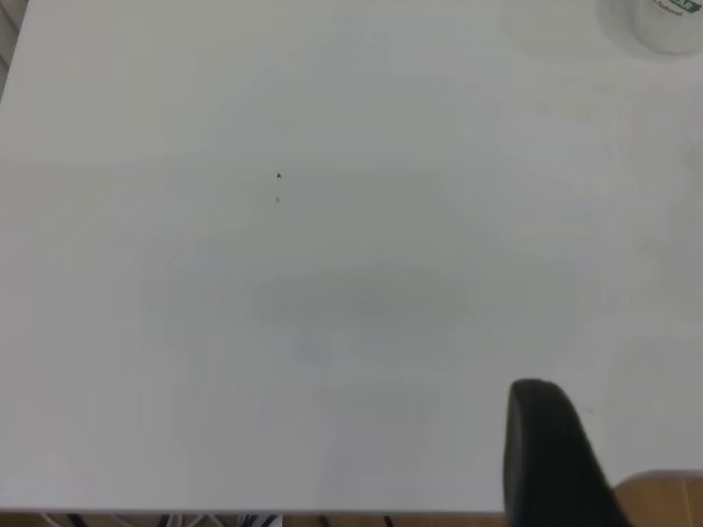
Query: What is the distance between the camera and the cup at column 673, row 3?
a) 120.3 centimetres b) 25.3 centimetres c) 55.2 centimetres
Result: c
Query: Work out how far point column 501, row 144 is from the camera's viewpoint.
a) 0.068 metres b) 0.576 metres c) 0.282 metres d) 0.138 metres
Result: b
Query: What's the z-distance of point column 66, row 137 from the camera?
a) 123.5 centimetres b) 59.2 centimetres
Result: b
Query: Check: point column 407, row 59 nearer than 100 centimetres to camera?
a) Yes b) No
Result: a
